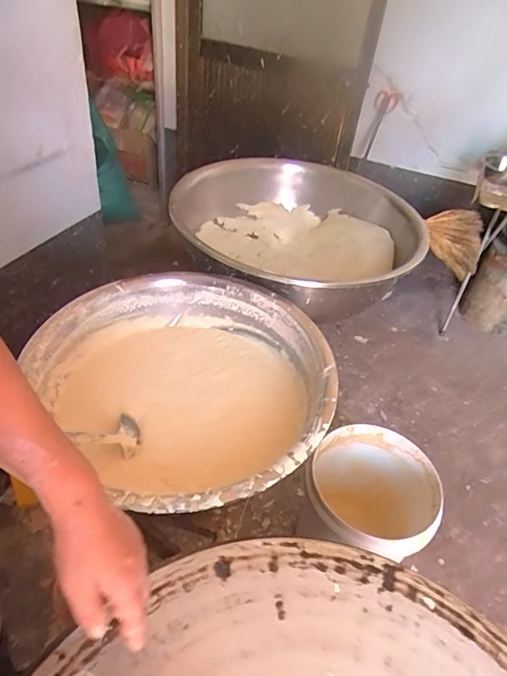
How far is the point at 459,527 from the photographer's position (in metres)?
1.369

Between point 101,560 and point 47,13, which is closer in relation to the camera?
point 101,560

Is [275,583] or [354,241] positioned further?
[354,241]

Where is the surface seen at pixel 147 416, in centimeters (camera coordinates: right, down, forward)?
(-21.0, 15.6, 89.3)

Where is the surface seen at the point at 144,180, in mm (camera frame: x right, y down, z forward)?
(-641, -923, 2640)

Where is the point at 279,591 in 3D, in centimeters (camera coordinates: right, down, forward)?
(3.0, 28.8, 51.2)

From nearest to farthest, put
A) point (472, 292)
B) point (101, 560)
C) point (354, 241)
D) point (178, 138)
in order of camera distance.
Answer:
point (101, 560), point (354, 241), point (472, 292), point (178, 138)

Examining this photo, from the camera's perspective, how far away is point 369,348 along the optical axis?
6.560 ft

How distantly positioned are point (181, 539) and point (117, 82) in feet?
7.885

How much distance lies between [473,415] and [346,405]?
0.487m

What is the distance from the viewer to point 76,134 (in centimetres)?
134.3

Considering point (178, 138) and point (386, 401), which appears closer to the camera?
point (386, 401)

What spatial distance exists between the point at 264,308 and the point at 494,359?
56.27 inches

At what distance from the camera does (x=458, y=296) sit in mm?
2230

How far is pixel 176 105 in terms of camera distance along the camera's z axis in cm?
231.7

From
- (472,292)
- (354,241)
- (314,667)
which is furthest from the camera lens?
(472,292)

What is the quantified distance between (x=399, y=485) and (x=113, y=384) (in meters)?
0.831

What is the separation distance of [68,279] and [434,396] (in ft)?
4.665

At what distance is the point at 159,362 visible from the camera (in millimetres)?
971

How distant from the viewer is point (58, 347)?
89.8 cm

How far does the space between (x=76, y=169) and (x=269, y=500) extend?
119.2 centimetres

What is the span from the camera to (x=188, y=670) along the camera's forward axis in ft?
1.462

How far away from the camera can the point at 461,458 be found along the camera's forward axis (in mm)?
1588
